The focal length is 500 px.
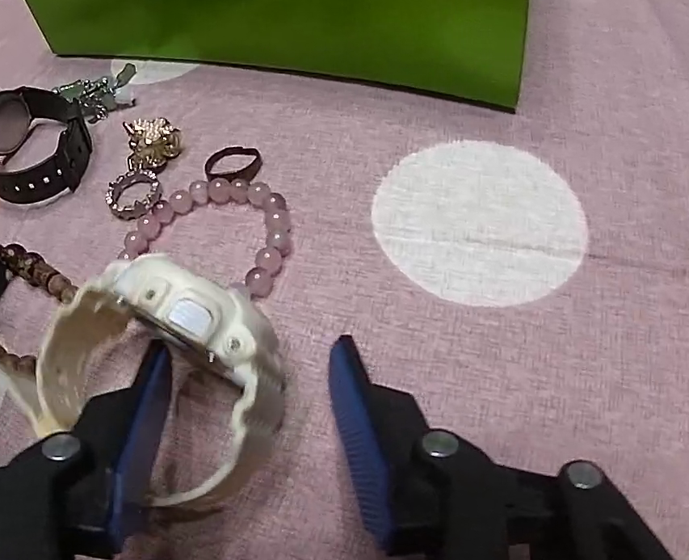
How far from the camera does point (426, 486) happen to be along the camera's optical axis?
7.9 centimetres

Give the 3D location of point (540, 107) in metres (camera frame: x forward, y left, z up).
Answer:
(0.184, -0.083, 0.067)

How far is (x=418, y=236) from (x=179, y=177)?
0.093 metres

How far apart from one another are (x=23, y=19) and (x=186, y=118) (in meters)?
0.265

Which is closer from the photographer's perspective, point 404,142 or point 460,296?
point 460,296

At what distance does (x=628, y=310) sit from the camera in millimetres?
134

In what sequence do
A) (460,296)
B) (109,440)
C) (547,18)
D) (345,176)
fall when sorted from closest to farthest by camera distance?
(109,440) < (460,296) < (345,176) < (547,18)

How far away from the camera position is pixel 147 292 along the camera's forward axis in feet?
0.347

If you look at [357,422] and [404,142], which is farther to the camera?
[404,142]

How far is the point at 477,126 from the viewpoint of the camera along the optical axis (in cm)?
18.1

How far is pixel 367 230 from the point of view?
15.9 cm

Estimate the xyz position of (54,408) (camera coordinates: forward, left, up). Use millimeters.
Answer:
(111, 73, -36)

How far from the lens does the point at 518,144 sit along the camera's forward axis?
0.571 ft

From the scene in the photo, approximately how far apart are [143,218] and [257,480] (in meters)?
0.100

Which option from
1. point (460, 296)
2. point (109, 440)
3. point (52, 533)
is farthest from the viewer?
point (460, 296)

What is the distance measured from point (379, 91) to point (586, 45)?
0.375 feet

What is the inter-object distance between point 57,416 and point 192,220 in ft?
0.276

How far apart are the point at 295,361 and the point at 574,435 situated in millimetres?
80

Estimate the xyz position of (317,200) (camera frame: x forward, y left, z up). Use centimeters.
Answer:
(16.8, 0.9, 2.7)

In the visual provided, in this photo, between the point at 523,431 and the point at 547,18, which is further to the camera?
the point at 547,18

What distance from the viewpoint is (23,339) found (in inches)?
5.71

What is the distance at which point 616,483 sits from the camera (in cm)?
10.9

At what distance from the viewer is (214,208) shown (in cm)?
17.0
